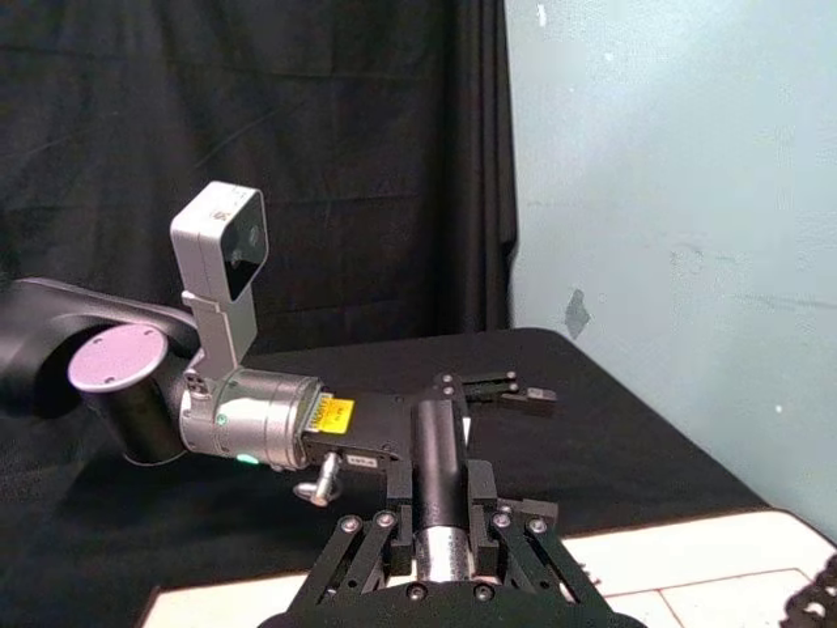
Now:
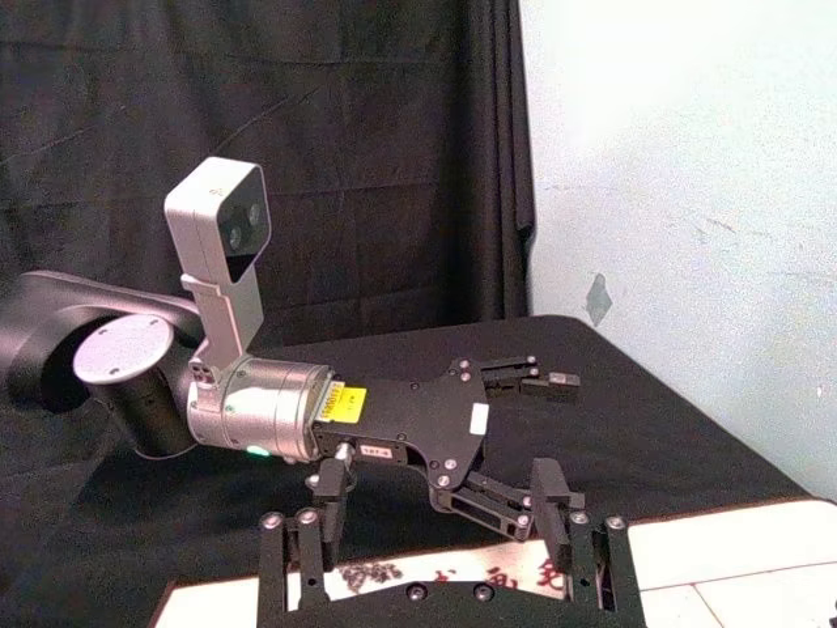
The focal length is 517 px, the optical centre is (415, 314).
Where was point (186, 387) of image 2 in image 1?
[179, 396]
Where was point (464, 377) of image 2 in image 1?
[447, 391]
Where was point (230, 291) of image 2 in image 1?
[229, 307]
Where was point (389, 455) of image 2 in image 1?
[374, 465]
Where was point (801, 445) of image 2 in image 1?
[761, 459]
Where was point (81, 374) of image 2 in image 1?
[76, 382]
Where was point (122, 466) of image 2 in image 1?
[104, 471]
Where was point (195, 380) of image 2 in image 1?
[188, 389]
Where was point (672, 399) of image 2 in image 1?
[645, 413]
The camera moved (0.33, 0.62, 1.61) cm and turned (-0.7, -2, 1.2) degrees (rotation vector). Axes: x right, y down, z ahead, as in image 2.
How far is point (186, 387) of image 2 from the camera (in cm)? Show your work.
Same point in image 1: (179, 396)
Lens distortion: small
Without the rotation = (179, 396) rotated by (0.7, 2, -1.2) degrees = (203, 393)
Disparity in x = 203 − 186 = 17 px
Pixels from centre = 203 − 415 = -212 px
Depth = (focal length × move right − pixels from centre × move ahead) ÷ disparity = (517 × 0.33 − (-212) × 1.61) ÷ 17 = (170.61 − (-341.32)) ÷ 17 = 511.93 ÷ 17 = 30.1 cm
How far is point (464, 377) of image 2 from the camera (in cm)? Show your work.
Same point in image 1: (447, 391)
Lens distortion: small
Without the rotation = (447, 391) rotated by (0.7, 2, -1.2) degrees = (467, 384)
Disparity in y = 384 − 377 = 7 px, too small to triangulate
Estimated depth ≈ 31.0 cm
